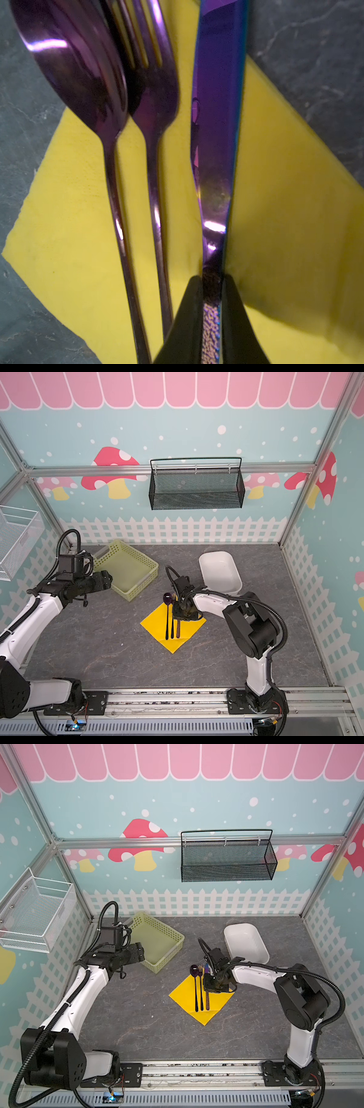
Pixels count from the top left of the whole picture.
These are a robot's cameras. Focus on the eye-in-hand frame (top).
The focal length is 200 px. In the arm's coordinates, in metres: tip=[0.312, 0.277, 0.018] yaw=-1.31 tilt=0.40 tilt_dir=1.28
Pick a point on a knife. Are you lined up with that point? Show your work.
Knife: at (215, 142)
Spot straight below the gripper: (210, 290)
Offset right in the image ≈ 0.003 m
Offset up in the image ≈ 0.064 m
Image right, in the arm's axes = (cos(yaw), sin(yaw)) = (cos(-1.31), sin(-1.31)) = (0.258, -0.966)
Image up, in the arm's axes = (-sin(yaw), cos(yaw)) = (0.966, 0.258)
Move = offset right × image right + offset up × image up = 0.003 × (0.258, -0.966) + 0.064 × (0.966, 0.258) = (0.063, 0.014) m
Goal = tip + move = (0.312, 0.277) + (0.063, 0.014) = (0.375, 0.291) m
Length of the move = √(0.063² + 0.014²) = 0.065 m
Lined up (within 0.02 m)? 0.065 ≥ 0.02, so no
